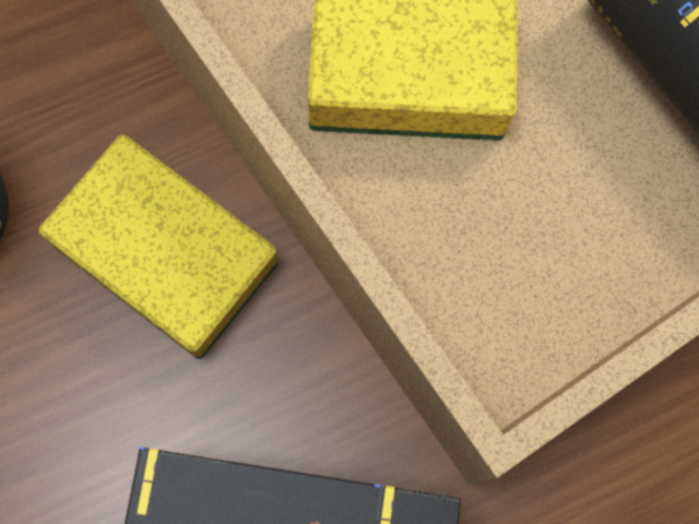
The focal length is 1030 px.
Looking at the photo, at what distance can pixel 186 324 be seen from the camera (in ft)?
1.445

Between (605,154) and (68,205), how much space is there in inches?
9.80

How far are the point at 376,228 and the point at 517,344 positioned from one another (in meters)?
0.083

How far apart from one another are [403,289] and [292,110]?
101mm

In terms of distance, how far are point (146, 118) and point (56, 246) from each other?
81mm

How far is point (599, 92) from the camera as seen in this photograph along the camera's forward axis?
19.53 inches

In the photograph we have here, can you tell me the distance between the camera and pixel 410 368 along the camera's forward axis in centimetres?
40.9

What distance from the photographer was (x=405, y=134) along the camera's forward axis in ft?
1.593

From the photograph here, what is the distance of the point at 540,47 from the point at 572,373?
0.521 feet

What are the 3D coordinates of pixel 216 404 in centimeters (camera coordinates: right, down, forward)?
(-5.9, 6.4, 45.8)

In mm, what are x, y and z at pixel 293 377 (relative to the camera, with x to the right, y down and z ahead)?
(-25, 52, 462)

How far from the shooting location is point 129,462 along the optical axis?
1.478 ft

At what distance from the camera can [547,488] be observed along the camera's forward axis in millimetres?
453

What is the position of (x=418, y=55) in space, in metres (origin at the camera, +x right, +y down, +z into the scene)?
(0.031, -0.092, 0.461)

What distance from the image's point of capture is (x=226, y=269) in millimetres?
447

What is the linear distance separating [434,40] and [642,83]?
0.109 metres

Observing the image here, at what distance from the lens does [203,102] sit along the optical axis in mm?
486

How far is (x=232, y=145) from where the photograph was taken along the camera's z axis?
1.599ft
